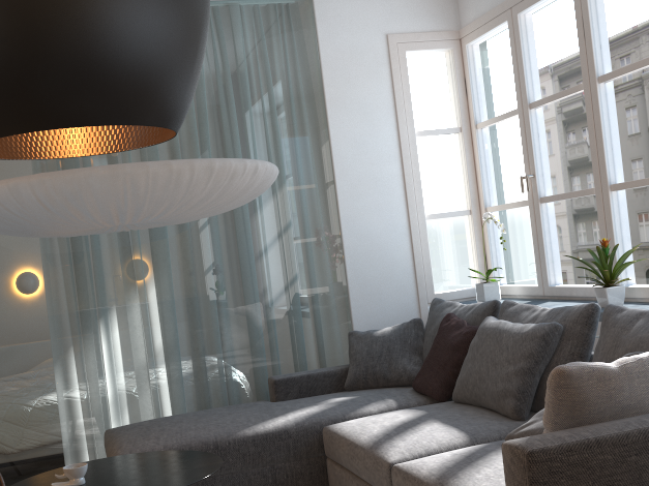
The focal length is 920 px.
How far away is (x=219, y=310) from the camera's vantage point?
213 inches

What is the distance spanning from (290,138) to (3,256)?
1800 millimetres

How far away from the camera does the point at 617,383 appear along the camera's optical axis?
8.46 ft

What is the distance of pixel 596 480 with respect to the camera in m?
2.42

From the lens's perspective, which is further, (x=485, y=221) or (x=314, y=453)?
(x=485, y=221)

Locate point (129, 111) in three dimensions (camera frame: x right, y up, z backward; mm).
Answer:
(-239, 161, -1130)

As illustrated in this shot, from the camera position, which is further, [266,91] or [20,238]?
[266,91]

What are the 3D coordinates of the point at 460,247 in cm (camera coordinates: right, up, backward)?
(496, -18, -3351)

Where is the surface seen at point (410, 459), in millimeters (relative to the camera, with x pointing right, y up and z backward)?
(329, -830, -3473)

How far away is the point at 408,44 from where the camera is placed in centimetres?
581

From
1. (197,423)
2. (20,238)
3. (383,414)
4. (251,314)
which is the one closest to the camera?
(383,414)

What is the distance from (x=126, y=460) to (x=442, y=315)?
2.04 m

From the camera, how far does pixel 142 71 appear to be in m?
1.12

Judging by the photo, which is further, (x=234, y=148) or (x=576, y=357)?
(x=234, y=148)

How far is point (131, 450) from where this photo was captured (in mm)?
4229

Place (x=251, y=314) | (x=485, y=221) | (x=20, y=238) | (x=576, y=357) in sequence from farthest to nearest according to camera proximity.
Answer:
1. (x=485, y=221)
2. (x=251, y=314)
3. (x=20, y=238)
4. (x=576, y=357)

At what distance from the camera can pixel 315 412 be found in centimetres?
455

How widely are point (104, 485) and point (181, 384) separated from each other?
6.56ft

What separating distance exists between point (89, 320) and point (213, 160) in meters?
1.98

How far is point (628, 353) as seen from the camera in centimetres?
330

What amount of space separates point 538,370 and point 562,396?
4.15ft

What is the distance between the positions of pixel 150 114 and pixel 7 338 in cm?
428

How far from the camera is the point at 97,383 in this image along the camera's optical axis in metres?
5.20
